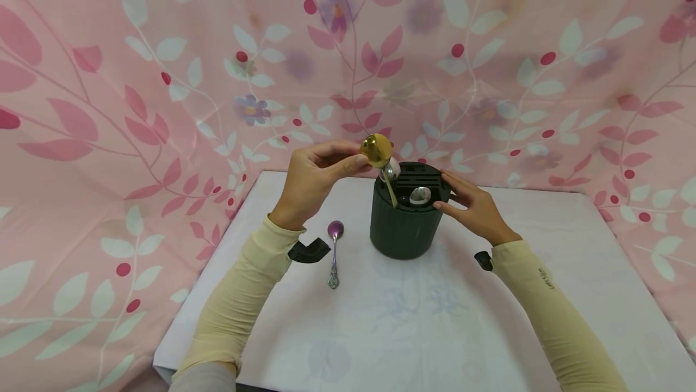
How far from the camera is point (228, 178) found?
65.0 cm

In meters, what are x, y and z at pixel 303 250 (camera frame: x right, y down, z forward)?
(-0.063, 0.081, 0.343)

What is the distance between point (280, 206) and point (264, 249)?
0.065 metres

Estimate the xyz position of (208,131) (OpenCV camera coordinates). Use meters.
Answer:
(-0.331, -0.167, 0.591)

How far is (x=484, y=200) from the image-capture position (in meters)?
0.441

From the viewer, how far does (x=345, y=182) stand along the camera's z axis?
0.853 m

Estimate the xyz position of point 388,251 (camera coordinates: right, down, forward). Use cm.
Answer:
(8.9, 14.3, 59.8)

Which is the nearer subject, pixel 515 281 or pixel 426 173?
pixel 515 281

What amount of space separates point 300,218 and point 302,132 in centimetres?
46.6

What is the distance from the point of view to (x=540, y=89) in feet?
1.682

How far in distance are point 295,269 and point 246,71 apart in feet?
1.698

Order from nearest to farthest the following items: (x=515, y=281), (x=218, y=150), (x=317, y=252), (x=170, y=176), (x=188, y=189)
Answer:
(x=317, y=252)
(x=515, y=281)
(x=170, y=176)
(x=188, y=189)
(x=218, y=150)

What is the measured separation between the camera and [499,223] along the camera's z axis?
43.2 centimetres

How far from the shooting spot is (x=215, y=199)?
629 millimetres

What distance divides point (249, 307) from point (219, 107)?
0.515m

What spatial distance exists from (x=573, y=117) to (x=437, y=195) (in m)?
0.385

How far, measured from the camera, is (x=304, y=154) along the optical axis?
0.306m

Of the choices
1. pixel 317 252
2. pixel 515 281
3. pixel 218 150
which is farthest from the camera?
pixel 218 150

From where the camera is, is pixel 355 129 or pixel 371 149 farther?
pixel 355 129

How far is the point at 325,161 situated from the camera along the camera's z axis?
0.333 meters

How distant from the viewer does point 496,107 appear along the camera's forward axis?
556 mm

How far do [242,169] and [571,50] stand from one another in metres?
0.773

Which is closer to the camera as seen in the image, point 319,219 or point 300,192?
point 300,192
